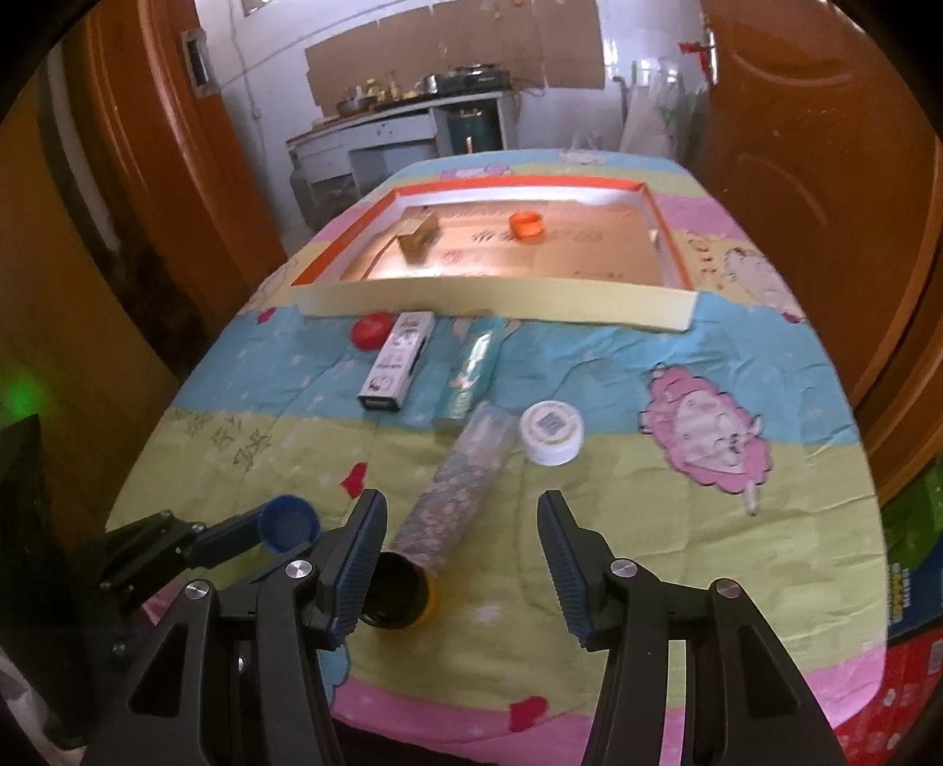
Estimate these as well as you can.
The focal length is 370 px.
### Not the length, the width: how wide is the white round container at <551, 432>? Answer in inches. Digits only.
1

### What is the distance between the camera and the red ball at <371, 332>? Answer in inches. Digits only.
9

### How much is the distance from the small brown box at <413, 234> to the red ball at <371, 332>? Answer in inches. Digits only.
5

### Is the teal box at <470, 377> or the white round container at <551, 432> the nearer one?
white round container

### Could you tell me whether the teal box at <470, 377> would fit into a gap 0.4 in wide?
nope

